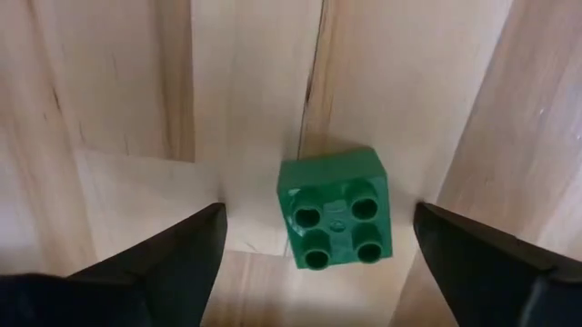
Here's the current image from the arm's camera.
(1) From where the fingers are now, what move reaches the green four-stud plastic block at (336,208)? Give all three directions.
Solution: Right 0.1 centimetres, up 1.3 centimetres, back 2.0 centimetres.
